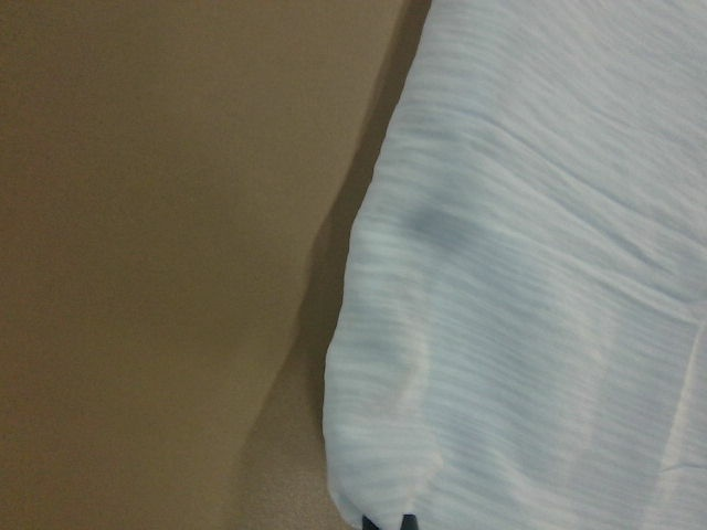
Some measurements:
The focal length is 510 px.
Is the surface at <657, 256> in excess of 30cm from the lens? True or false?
False.
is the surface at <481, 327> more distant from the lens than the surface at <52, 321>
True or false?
True.
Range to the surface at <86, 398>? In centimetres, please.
16.0
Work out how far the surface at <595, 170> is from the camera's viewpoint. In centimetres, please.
19.9
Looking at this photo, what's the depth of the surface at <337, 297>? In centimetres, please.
17.7
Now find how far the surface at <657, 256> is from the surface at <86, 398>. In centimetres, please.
21.5
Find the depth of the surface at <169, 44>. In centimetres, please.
16.4
